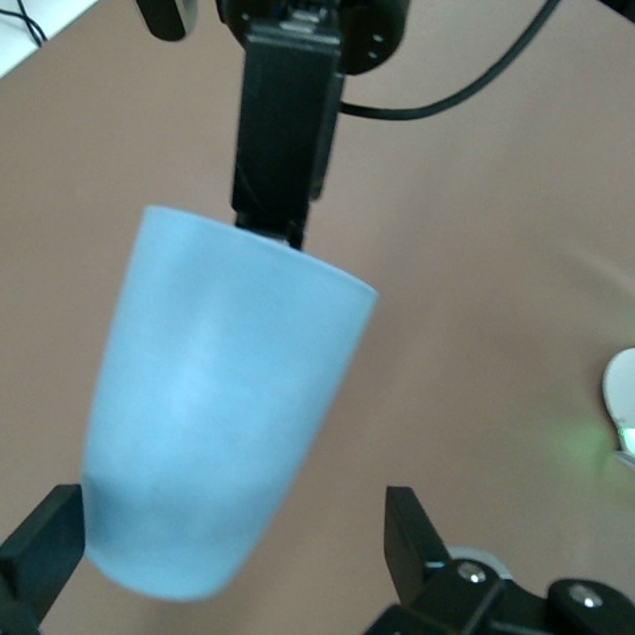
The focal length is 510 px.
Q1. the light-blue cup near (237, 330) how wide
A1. About 6.1 cm.

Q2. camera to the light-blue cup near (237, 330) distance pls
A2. About 12.2 cm.

